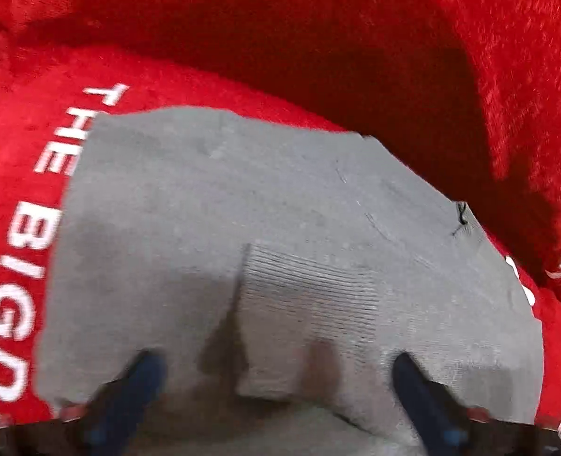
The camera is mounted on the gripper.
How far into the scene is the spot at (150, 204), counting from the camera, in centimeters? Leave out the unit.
16.3

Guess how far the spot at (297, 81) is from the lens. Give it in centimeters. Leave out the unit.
23.7

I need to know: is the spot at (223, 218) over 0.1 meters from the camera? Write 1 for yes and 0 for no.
1

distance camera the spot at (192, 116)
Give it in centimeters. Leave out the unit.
19.4

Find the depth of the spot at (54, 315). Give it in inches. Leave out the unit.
4.7

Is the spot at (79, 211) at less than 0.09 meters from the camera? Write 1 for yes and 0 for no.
0

